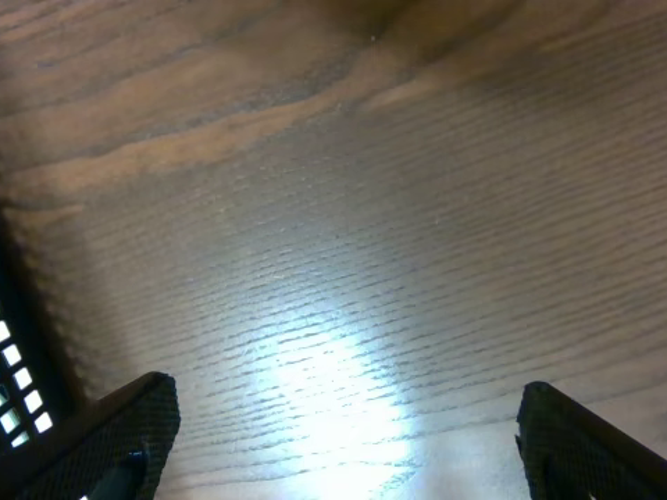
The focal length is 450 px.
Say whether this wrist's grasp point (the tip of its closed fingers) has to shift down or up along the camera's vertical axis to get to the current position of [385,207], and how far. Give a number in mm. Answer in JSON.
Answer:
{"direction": "up", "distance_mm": 53}

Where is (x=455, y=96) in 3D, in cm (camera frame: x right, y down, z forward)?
(5.1, -6.5, 18.8)

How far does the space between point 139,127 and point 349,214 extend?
10.2 centimetres

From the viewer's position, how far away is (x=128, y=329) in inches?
9.01

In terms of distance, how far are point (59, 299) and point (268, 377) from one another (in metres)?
0.11

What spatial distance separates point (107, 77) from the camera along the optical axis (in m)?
0.20

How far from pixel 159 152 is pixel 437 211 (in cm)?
12.8

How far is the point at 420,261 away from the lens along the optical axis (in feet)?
0.68

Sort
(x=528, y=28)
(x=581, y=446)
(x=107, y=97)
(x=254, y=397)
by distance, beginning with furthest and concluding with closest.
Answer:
(x=254, y=397) > (x=107, y=97) > (x=528, y=28) > (x=581, y=446)

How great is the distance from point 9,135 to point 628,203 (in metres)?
0.28

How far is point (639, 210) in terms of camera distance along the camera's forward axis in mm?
192

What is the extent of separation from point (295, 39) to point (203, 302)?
0.13m

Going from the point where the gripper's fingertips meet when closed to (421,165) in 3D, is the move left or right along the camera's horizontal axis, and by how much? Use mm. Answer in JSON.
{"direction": "right", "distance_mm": 37}

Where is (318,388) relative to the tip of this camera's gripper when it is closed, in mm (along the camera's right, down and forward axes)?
(-9, 35, 132)

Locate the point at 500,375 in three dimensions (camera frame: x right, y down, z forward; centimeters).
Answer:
(8.2, 6.1, 21.7)

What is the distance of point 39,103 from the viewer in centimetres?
20.5

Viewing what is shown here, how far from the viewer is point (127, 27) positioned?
0.19 meters

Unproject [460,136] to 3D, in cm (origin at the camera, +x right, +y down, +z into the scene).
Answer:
(5.5, -4.9, 19.2)

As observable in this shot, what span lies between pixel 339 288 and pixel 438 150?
3.03 inches

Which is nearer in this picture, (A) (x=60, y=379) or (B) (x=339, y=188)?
(B) (x=339, y=188)

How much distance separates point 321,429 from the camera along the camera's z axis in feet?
0.76

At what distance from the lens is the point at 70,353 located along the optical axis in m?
0.23

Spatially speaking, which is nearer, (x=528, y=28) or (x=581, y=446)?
(x=581, y=446)

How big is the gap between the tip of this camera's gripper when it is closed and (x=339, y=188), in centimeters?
12.4

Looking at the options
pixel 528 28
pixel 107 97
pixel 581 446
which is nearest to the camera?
pixel 581 446

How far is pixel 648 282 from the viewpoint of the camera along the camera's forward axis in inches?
7.86

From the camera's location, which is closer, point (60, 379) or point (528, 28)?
point (528, 28)
